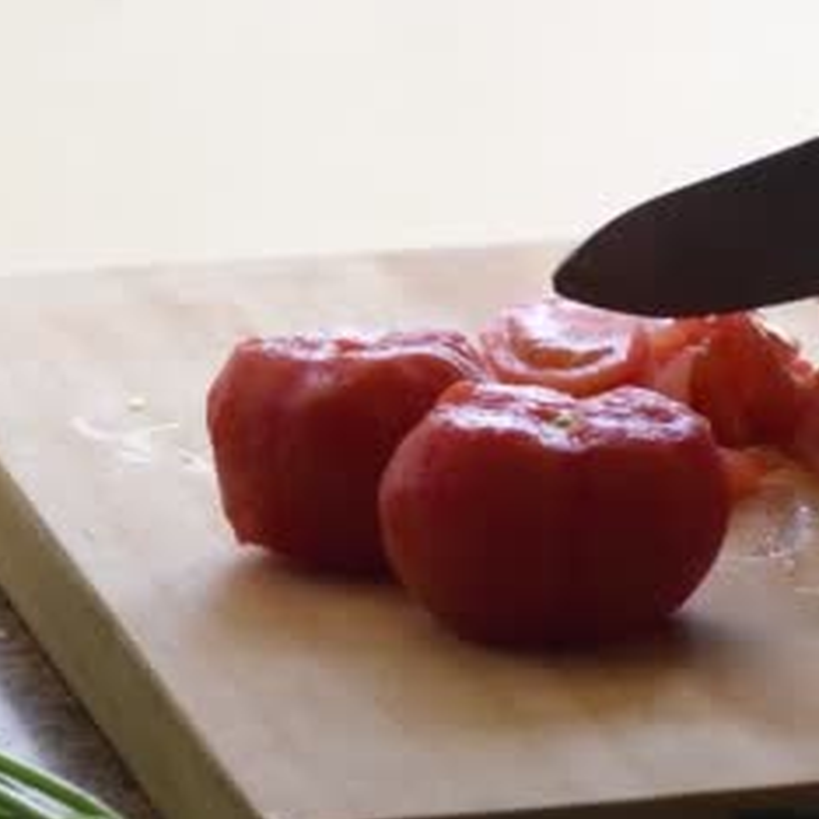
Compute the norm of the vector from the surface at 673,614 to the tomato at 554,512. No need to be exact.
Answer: 6 cm
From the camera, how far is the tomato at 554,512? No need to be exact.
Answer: 147 cm
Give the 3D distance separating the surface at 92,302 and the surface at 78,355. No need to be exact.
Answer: 5 cm
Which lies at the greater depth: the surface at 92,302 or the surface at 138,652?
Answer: the surface at 92,302
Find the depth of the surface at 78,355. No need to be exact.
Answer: 172 cm
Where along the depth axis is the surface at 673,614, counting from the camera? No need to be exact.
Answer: 151 cm
